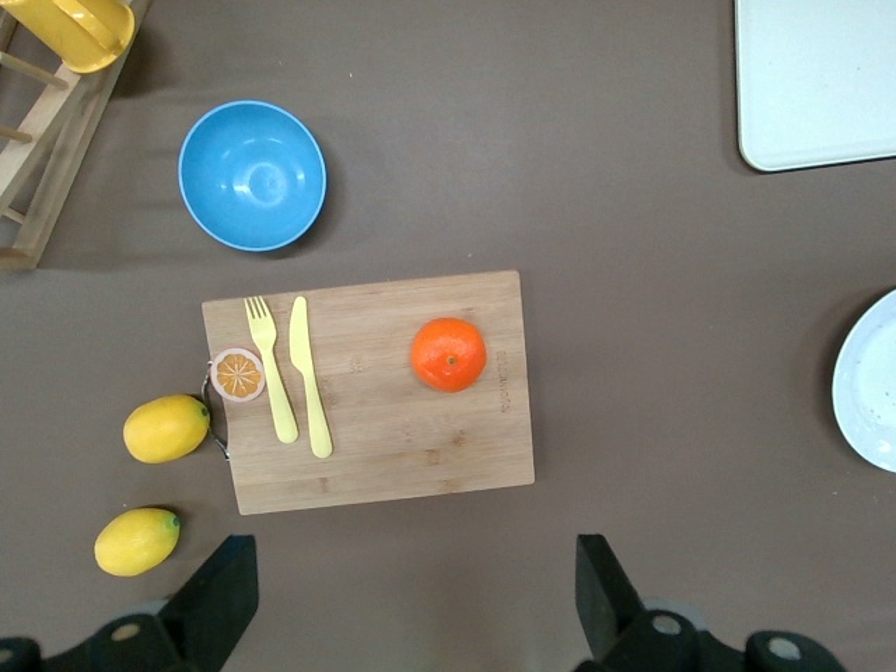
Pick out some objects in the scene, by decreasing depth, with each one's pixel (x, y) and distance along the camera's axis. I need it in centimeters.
- white plate: [864, 374], 61.1 cm
- wooden cutting board: [396, 437], 59.0 cm
- yellow knife: [301, 357], 56.7 cm
- halved orange: [235, 373], 56.6 cm
- yellow fork: [262, 328], 55.8 cm
- white tray: [816, 79], 55.7 cm
- yellow lemon: [135, 542], 55.3 cm
- blue bowl: [252, 175], 53.8 cm
- yellow lemon: [165, 429], 53.3 cm
- halved orange: [448, 354], 52.0 cm
- wooden rack: [56, 133], 49.5 cm

